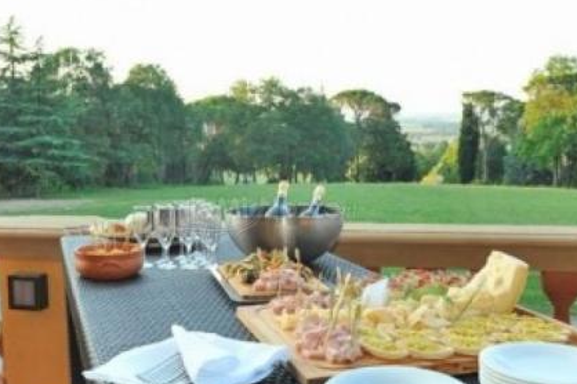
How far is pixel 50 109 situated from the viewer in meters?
6.93

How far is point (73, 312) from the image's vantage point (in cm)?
141

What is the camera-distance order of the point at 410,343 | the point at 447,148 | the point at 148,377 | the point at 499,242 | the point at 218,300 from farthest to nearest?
1. the point at 447,148
2. the point at 499,242
3. the point at 218,300
4. the point at 410,343
5. the point at 148,377

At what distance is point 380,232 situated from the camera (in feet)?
7.18

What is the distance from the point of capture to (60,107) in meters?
6.93

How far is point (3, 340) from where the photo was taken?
7.97 ft

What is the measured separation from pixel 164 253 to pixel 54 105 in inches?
221

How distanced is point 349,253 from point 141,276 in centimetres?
87

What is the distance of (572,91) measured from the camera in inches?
293

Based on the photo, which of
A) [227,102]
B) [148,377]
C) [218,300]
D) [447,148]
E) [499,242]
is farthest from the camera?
[447,148]

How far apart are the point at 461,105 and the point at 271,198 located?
5032 mm

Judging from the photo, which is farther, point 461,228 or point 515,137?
point 515,137

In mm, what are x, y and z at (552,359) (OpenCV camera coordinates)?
(370, 236, 883)

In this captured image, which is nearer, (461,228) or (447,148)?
(461,228)

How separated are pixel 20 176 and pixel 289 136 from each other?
11.2 feet

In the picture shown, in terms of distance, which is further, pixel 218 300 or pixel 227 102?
pixel 227 102

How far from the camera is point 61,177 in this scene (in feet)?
21.3

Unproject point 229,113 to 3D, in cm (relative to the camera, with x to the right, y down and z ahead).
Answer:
(-49, -65, 523)

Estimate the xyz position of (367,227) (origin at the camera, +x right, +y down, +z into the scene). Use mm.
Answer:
(281, 126, 2236)

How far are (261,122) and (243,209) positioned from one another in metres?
3.27

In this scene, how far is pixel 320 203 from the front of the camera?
1.82 m

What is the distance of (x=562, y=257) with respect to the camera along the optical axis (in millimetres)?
2050

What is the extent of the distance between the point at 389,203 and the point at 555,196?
9.53 ft
